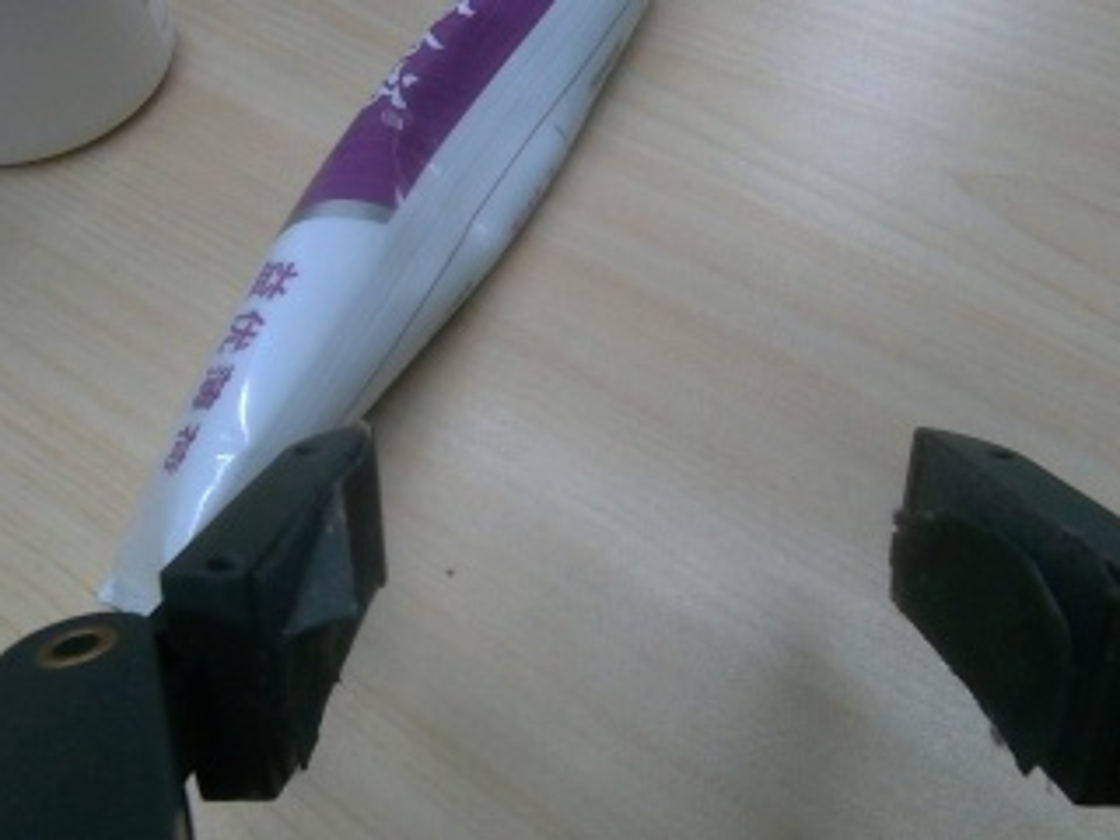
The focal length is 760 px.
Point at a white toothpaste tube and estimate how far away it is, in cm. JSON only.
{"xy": [432, 176], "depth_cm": 14.1}
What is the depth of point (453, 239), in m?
0.142
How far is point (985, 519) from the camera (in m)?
0.076
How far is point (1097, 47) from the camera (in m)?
0.190
